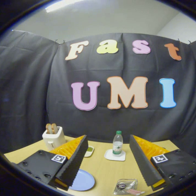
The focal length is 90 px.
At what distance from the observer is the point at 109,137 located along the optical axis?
29.23 inches

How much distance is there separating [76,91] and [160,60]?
893 millimetres

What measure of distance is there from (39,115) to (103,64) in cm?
96.6

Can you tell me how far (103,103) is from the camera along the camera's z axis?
30.52 inches

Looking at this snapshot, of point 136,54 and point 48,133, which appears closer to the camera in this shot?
point 48,133

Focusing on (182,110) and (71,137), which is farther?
(71,137)

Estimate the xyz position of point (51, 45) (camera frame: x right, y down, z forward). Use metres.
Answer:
(-0.740, -0.912, 0.975)

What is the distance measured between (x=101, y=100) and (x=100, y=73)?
0.971ft

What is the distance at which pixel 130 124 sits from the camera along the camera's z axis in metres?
0.695

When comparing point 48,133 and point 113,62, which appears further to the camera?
point 113,62

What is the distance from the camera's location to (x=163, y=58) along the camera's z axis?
0.605 m

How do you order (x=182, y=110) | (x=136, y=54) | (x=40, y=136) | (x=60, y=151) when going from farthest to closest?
(x=40, y=136) → (x=136, y=54) → (x=182, y=110) → (x=60, y=151)

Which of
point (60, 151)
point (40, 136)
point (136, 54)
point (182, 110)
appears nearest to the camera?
point (60, 151)

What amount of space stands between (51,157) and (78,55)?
105.9cm

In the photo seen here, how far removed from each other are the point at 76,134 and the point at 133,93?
725 mm

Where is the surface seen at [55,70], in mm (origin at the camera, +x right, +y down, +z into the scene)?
(-543, -392, 976)

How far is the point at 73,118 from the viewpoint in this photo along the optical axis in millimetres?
853

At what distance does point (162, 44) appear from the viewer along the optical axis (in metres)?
0.606

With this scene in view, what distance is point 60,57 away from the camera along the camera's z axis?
0.984m

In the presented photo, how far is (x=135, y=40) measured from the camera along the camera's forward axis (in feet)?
2.329

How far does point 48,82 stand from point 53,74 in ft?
0.418

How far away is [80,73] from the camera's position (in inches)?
34.23

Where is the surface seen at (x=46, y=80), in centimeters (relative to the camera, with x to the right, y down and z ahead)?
(-66.6, -26.6, 98.6)
